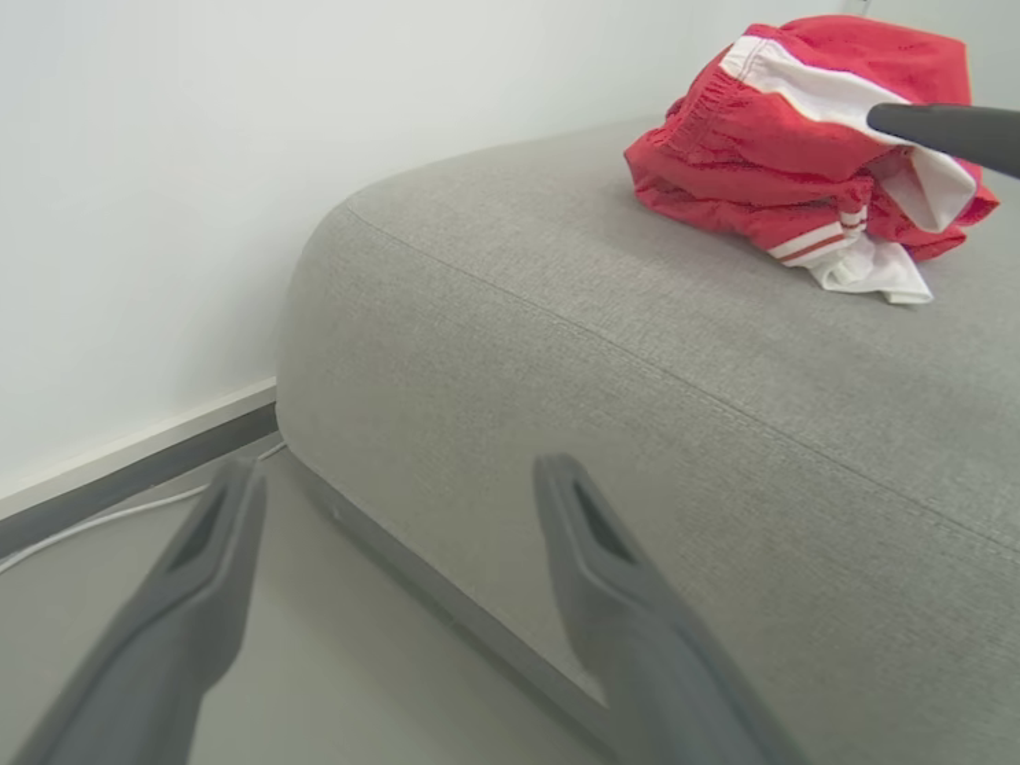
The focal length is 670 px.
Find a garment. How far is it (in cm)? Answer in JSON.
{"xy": [762, 165], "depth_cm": 38.5}
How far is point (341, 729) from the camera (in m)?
0.525
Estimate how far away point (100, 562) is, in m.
0.619
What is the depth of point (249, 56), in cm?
54.0
